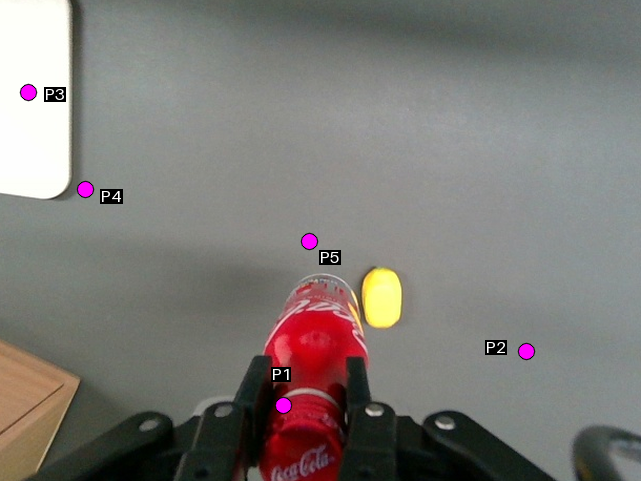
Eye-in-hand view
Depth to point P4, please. Around 0.538 metres.
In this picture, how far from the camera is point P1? Around 0.129 metres.
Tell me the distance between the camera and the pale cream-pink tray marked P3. Around 0.512 metres.
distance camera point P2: Around 0.563 metres.
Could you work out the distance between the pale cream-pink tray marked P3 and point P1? Around 0.575 metres.
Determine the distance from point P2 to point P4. Around 0.644 metres.
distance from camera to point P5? Around 0.541 metres.
